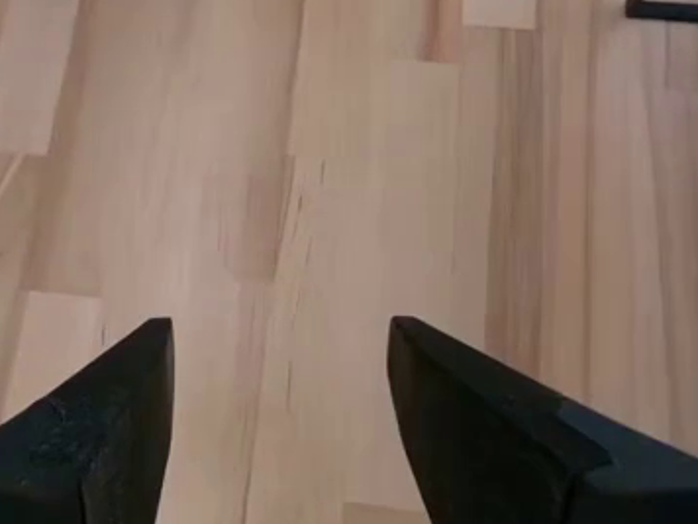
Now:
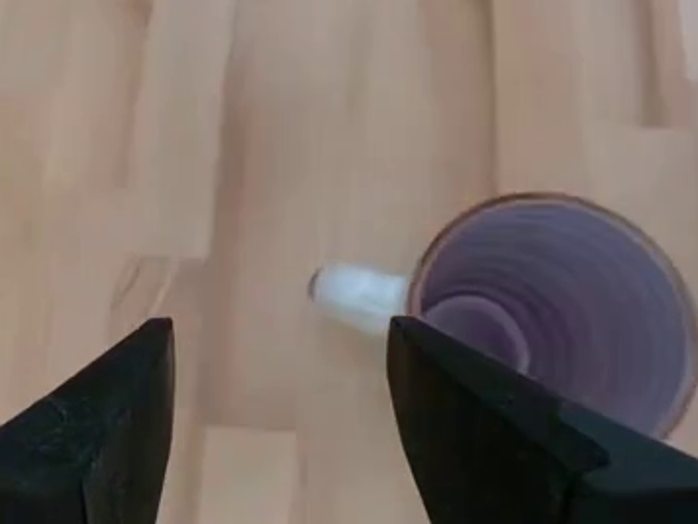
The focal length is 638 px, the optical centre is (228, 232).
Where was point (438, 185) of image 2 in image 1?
[244, 102]
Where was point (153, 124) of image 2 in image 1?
[14, 44]
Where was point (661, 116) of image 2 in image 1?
[437, 52]
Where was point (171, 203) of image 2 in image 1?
[21, 109]
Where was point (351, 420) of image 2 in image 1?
[148, 290]
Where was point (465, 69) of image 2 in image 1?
[280, 7]
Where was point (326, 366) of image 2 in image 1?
[133, 245]
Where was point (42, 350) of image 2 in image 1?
out of view
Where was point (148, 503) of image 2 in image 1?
on the gripper
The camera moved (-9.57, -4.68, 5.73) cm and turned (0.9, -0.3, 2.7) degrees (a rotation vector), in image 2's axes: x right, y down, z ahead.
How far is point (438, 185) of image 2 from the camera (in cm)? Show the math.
Match in image 1: (244, 102)
Lens distortion: small
Corrected for the turn = (244, 102) rotated by (-0.9, 0.3, -2.7) degrees = (241, 112)
Parallax in x = 241 - 438 = -197 px
Pixels from centre = 241 - 228 = 13 px
Depth = (focal length * move right - pixels from centre * move ahead) / parallax = (638 * (-9.57) - 13 * 5.73) / (-197) = (-6105.66 - 74.49) / (-197) = -6180.15 / (-197) = 31.4 cm
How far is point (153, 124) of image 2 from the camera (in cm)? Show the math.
Match in image 1: (14, 44)
Lens distortion: small
Corrected for the turn = (14, 44) rotated by (-0.9, 0.3, -2.7) degrees = (10, 65)
Parallax in x = 10 - 153 = -143 px
Pixels from centre = 10 - 228 = -218 px
Depth = (focal length * move right - pixels from centre * move ahead) / parallax = (638 * (-9.57) - (-218) * 5.73) / (-143) = (-6105.66 - (-1249.14)) / (-143) = -4856.52 / (-143) = 34.0 cm
